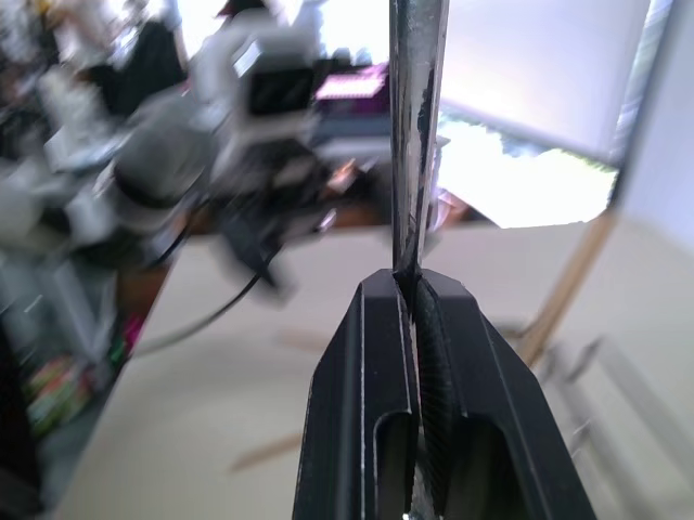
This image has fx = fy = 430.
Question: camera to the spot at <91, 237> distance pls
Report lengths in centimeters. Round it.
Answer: Close to 37 centimeters.

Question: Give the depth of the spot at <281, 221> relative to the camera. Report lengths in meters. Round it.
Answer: 0.25 meters.

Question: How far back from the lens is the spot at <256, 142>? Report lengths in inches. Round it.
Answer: Roughly 9 inches from the viewpoint.

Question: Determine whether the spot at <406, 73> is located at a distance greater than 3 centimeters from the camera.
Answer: Yep.

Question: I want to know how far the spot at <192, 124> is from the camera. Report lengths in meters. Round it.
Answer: The depth is 0.22 meters.

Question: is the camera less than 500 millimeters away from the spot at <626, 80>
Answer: Nope.

